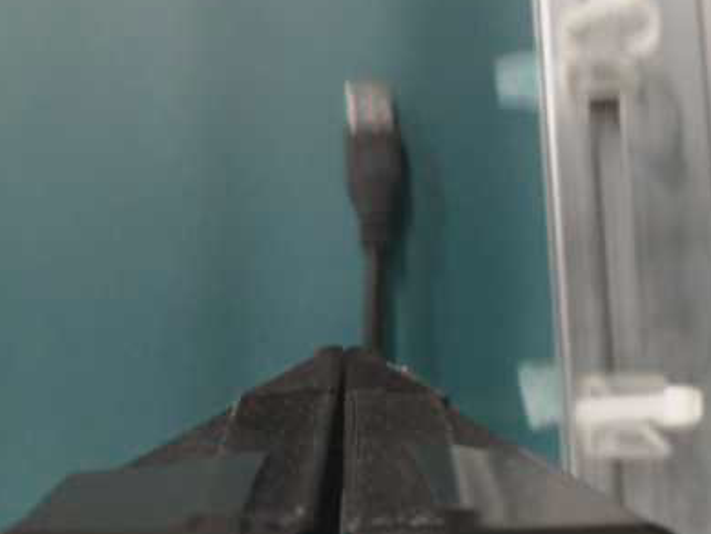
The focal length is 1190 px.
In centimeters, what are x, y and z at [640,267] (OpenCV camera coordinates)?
(7.4, 0.0, 30.6)

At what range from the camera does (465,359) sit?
13.08 inches

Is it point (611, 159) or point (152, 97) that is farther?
point (152, 97)

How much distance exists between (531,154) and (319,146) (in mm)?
61

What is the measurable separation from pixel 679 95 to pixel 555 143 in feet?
0.113

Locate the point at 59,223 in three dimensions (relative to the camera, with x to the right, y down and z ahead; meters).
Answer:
(-0.087, -0.013, 0.351)

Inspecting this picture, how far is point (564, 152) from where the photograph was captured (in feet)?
1.029

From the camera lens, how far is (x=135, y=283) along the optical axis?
0.346 metres

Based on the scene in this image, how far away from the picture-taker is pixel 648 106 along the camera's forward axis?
313 millimetres

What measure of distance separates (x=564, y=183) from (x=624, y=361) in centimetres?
4.9

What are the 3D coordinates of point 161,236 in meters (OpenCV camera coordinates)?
(-0.057, -0.009, 0.348)

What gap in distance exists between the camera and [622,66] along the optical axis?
0.311m

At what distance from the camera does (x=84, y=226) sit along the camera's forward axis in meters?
0.350

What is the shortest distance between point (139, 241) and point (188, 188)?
0.021 m

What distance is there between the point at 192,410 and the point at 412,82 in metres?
0.114

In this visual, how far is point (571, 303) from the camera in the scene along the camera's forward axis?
30.8 cm

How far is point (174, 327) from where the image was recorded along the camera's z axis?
342 millimetres

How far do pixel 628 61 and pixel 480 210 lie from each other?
59 millimetres

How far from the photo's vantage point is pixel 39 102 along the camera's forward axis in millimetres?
358

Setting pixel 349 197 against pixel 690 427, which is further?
pixel 349 197

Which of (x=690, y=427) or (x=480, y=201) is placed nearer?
(x=690, y=427)
